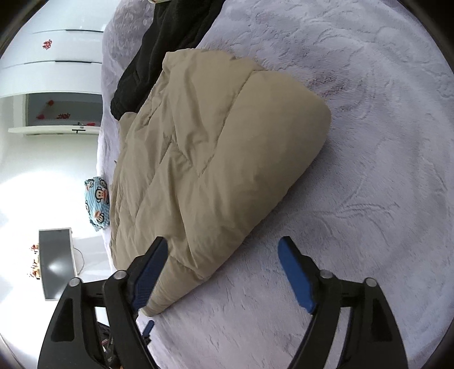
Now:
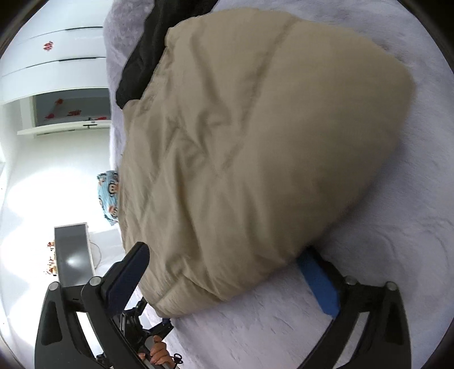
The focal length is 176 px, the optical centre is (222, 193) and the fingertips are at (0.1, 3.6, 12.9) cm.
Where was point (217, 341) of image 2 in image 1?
[197, 329]
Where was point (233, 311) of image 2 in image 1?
[209, 295]
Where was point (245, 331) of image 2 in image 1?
[221, 312]
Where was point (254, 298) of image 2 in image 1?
[226, 279]
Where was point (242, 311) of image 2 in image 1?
[217, 293]
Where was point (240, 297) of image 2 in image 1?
[215, 280]
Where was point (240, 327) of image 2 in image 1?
[216, 310]
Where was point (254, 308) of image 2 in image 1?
[226, 288]
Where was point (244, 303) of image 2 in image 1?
[218, 285]
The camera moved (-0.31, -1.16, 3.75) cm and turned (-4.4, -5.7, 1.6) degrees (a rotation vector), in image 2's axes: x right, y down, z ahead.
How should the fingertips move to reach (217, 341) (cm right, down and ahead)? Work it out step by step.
Same point in image 1: (197, 329)
Lens distortion: too large to triangulate
Estimated depth ~ 15.3 cm
Right of the camera ~ -0.6 cm
Down from the camera ~ 17.6 cm
From the fingertips = (right, down, depth) - fingertips = (-0.6, 17.6, 15.3) - (0.1, 3.6, 12.9) = (-0.7, 14.0, 2.4) cm
Between the fingers? no
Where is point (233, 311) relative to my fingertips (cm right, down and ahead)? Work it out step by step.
Same point in image 1: (209, 295)
Lens distortion: too large to triangulate
Estimated depth ~ 12.9 cm
Right of the camera ~ 0.9 cm
Down from the camera ~ 10.4 cm
From the fingertips = (right, down, depth) - fingertips = (0.9, 10.4, 12.9) - (0.1, 3.6, 12.9) = (0.8, 6.8, 0.0) cm
Between the fingers? no
